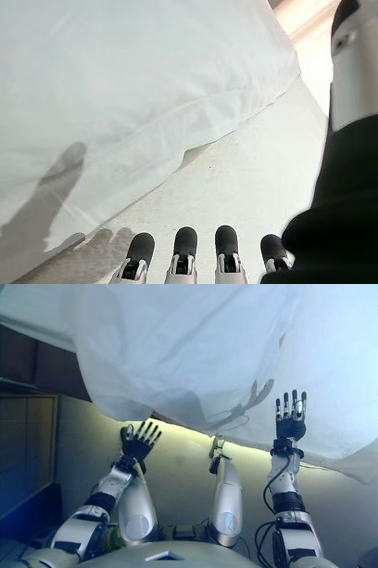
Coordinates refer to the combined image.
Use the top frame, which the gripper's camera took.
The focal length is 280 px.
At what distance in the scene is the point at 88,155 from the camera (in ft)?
0.629

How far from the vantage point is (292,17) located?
7.093 feet

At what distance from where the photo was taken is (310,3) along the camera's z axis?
6.836 ft

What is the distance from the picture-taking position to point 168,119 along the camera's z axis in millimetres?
268

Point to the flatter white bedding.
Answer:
(244,173)

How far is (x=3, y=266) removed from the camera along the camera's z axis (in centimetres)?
14.1

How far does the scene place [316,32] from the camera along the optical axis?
2.152 meters
